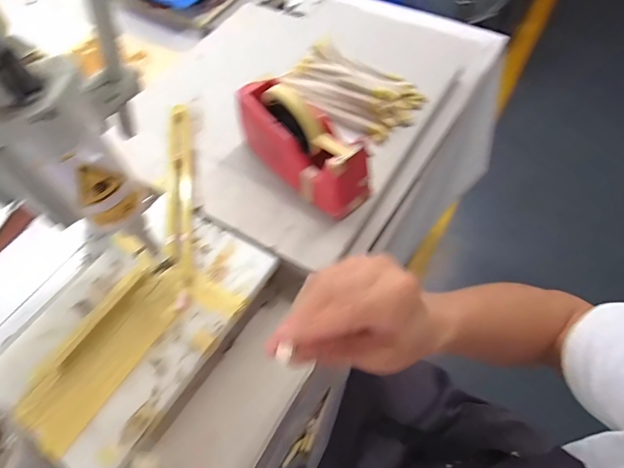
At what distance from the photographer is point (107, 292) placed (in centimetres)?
48.3

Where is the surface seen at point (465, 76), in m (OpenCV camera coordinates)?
(0.271, -0.278, 0.695)

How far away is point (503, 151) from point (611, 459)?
57.38 inches

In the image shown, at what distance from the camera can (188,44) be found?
81.4 cm

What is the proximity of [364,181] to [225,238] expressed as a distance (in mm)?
192

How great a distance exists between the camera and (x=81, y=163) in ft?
0.946

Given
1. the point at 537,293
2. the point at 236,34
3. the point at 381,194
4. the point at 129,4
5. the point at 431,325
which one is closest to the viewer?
the point at 431,325

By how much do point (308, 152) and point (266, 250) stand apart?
133 mm

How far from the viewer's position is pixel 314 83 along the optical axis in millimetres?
611

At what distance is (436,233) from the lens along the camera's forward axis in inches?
55.75

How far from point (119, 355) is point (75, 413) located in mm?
68

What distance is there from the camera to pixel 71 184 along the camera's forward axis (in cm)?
30.5

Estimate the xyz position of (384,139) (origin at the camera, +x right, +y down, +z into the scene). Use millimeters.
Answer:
(105, -136, 568)

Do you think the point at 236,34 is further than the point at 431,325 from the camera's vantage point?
Yes

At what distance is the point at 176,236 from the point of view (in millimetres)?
501

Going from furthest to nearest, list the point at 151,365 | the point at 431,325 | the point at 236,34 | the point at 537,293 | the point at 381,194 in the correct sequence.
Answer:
the point at 236,34 → the point at 381,194 → the point at 151,365 → the point at 537,293 → the point at 431,325

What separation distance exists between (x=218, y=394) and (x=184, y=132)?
1.240 ft

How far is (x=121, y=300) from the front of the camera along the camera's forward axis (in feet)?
1.573

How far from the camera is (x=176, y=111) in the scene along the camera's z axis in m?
0.617

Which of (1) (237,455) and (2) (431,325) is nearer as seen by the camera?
(2) (431,325)

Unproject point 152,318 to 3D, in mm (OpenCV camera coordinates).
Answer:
(-188, 99, 467)

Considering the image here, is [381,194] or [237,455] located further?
[381,194]

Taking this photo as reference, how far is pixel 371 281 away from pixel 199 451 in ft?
1.080
